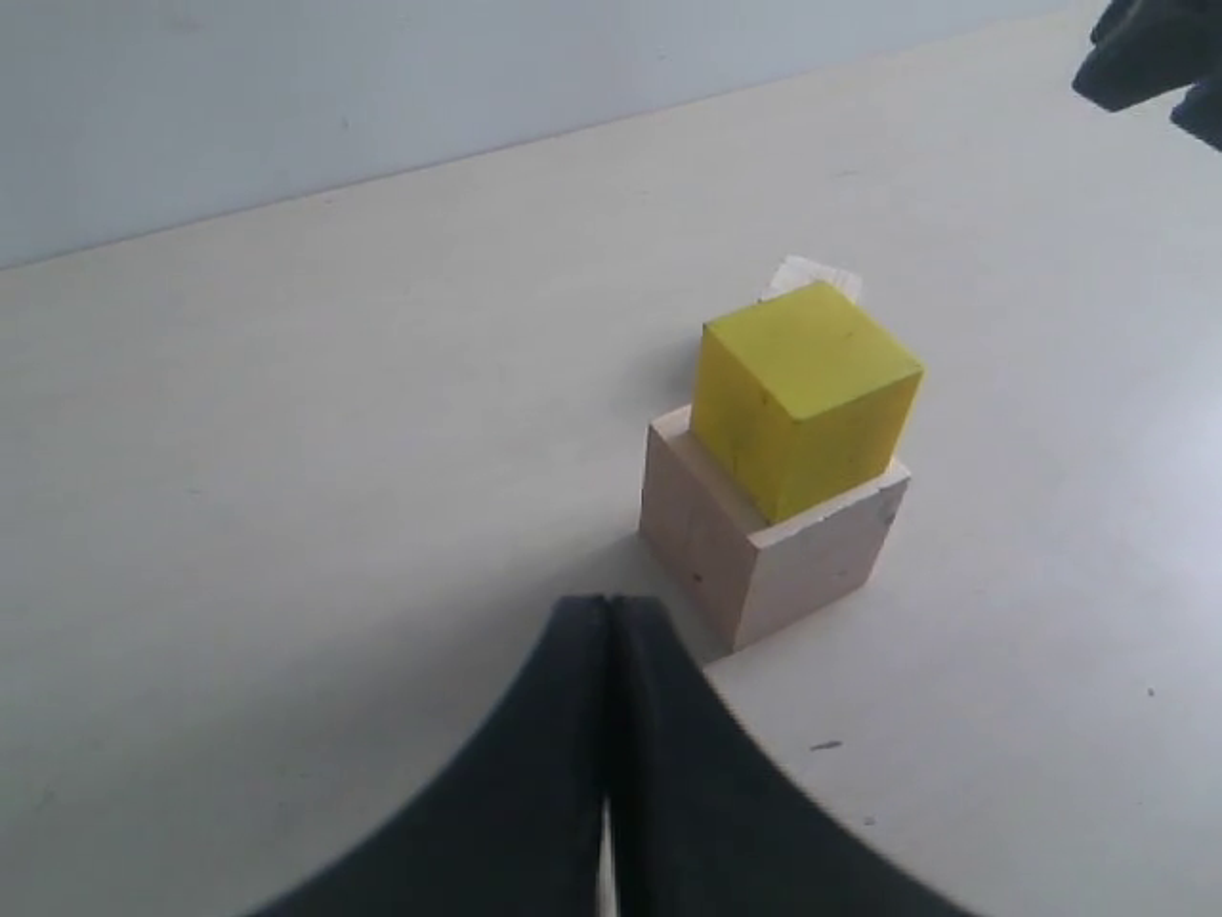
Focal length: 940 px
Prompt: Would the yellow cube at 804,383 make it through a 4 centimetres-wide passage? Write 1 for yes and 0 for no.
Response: 0

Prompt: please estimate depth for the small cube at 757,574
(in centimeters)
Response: About 37.4 centimetres.

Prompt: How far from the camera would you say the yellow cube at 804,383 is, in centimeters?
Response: About 33.5 centimetres.

